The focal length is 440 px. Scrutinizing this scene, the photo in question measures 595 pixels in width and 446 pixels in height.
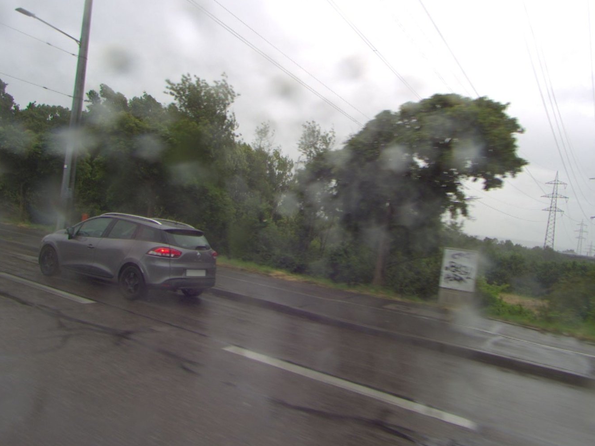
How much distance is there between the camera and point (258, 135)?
860 inches

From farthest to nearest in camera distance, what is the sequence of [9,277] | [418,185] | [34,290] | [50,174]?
1. [50,174]
2. [418,185]
3. [9,277]
4. [34,290]

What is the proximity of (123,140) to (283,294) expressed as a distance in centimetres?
817

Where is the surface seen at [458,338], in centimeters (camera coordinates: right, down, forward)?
(278, 192, 758)

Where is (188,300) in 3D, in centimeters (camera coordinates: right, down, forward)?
(-201, 138, 807)

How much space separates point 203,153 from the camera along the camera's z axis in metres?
17.3

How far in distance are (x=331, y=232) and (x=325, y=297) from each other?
11.5 metres

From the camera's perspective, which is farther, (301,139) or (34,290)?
(301,139)

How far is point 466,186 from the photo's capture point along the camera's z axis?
1180 cm

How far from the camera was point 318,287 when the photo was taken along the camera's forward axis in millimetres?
11569

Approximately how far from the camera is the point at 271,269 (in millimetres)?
13271

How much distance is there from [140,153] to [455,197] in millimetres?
10165

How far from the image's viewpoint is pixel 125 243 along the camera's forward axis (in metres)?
7.96

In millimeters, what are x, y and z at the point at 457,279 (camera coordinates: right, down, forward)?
(3894, 1319, 10708)

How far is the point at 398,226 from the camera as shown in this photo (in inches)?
450

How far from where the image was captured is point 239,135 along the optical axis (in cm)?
2260

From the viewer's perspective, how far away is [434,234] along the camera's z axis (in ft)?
40.9

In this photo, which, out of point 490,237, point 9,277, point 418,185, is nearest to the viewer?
point 9,277

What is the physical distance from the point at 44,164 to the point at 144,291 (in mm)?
15801

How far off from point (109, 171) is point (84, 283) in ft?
31.4

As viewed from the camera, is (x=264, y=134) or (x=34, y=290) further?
(x=264, y=134)

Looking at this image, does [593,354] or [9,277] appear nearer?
[593,354]

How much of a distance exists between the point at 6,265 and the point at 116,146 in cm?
568
